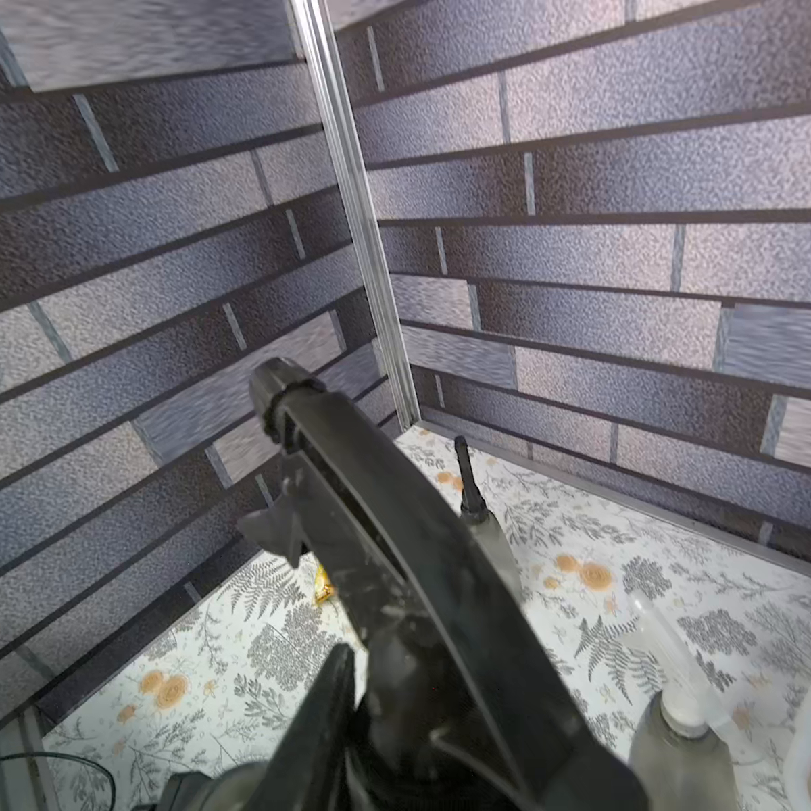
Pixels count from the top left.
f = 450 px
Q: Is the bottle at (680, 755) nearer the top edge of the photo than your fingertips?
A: no
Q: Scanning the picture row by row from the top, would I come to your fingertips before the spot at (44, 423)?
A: no
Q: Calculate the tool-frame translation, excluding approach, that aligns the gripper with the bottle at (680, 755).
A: 18.6 cm to the right; 27.0 cm down
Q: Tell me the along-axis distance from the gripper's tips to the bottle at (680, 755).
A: 12.9 cm
